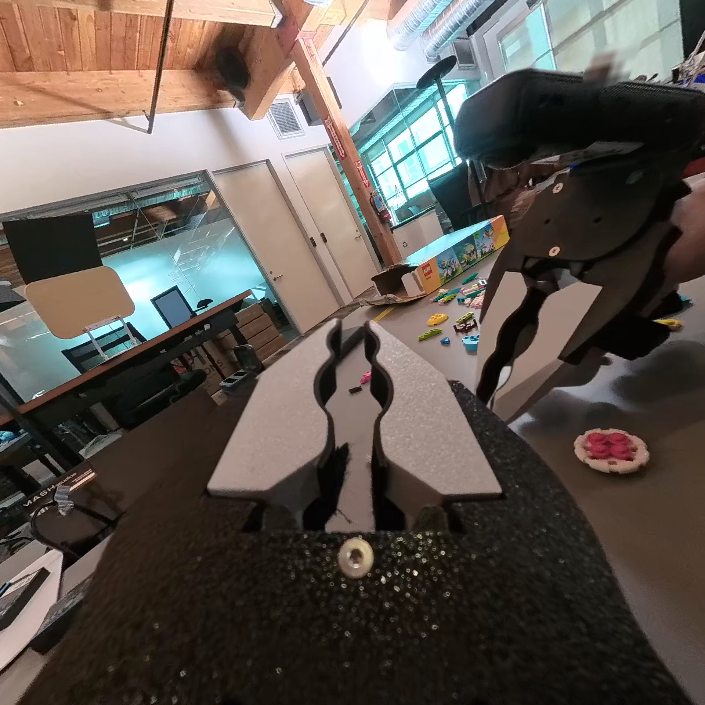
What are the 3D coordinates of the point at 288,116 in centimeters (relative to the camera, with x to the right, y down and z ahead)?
(-96.3, -355.3, 444.7)

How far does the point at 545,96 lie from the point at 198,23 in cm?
469.0

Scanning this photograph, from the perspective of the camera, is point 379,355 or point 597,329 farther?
point 597,329

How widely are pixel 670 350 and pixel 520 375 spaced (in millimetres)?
113

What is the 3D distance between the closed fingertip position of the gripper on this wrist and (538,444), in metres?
0.14

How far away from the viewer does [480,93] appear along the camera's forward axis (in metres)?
0.13

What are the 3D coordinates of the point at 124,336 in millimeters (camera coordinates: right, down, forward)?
(-1712, -120, 2222)

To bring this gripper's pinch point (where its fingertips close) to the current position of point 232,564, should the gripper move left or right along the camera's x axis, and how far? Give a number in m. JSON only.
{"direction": "left", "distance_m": 0.020}

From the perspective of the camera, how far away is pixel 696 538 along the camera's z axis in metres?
0.11

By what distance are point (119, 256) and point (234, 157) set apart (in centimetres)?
197.0

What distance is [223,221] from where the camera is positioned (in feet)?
12.78

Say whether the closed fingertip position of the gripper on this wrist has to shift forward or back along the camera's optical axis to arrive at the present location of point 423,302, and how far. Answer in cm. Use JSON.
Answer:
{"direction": "forward", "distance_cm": 40.3}

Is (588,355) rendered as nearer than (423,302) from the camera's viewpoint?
Yes

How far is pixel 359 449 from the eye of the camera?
254 millimetres

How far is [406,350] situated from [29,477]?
2.07 meters

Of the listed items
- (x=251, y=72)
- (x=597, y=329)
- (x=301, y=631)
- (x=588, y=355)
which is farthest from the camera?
(x=251, y=72)

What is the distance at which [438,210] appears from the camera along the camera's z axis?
15.891 ft

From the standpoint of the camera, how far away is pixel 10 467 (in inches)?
52.34

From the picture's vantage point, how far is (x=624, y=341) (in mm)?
161

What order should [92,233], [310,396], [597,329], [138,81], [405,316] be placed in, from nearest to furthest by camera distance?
[310,396], [597,329], [405,316], [92,233], [138,81]

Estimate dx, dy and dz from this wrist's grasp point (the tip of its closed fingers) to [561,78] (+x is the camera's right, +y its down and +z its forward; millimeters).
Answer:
(81, -92, -37)

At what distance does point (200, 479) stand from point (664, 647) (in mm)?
150

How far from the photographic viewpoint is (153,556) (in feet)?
0.17

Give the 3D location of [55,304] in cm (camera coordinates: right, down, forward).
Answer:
(-117.5, -19.0, 117.0)

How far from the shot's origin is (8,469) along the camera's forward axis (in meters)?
1.32

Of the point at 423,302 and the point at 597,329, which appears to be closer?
the point at 597,329

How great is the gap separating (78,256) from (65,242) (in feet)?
0.23
